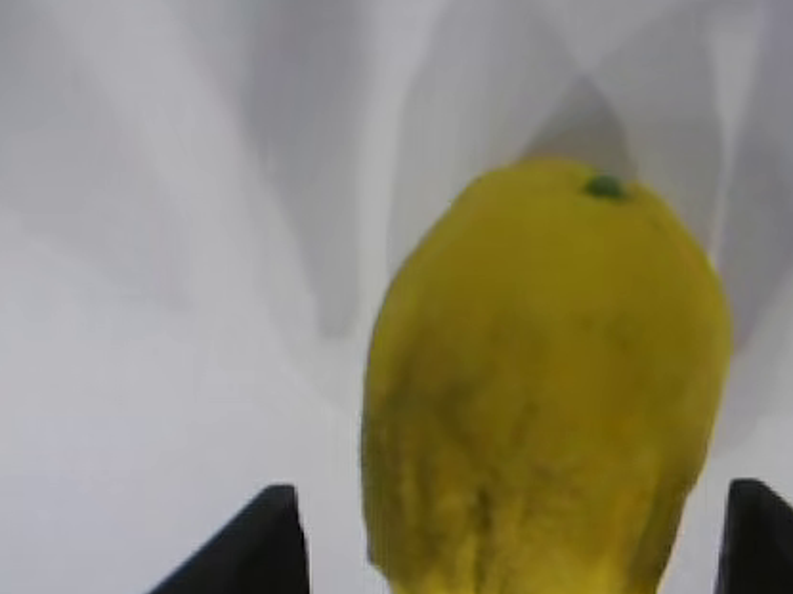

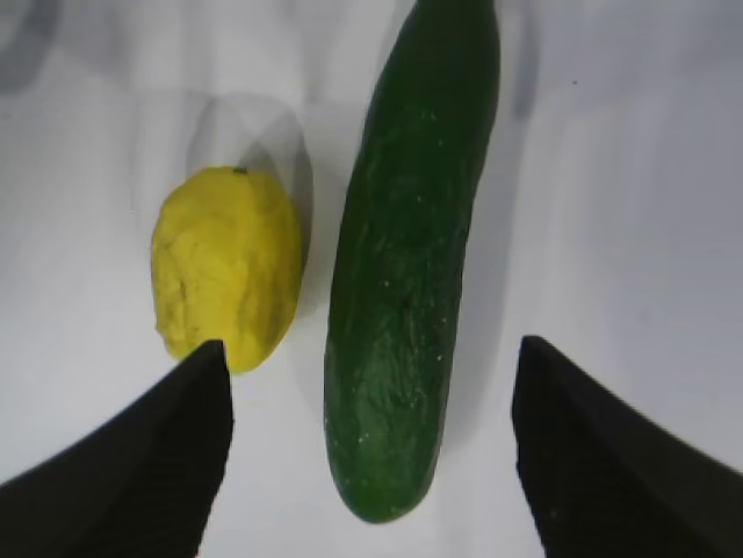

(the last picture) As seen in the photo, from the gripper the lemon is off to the left.
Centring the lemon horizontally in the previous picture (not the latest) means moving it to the left.
